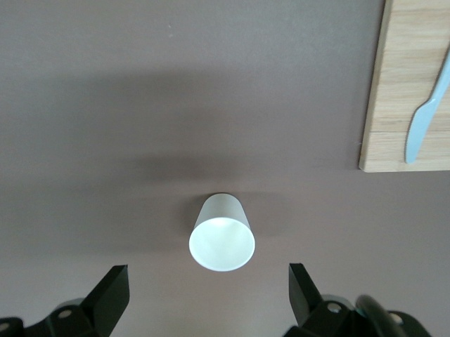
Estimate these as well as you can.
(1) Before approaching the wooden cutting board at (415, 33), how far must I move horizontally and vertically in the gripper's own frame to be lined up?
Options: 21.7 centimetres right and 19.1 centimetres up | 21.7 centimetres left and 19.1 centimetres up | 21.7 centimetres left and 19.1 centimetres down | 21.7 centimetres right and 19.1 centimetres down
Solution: 21.7 centimetres right and 19.1 centimetres up
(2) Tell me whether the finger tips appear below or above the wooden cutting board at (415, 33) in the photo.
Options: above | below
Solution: below
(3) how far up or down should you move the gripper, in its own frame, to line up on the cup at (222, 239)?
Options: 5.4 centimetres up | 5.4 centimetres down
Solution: 5.4 centimetres down
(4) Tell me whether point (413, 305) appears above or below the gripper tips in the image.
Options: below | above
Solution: below
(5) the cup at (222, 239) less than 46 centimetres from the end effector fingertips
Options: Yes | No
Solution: Yes
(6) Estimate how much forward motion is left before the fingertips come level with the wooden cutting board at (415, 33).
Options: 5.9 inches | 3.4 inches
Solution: 5.9 inches
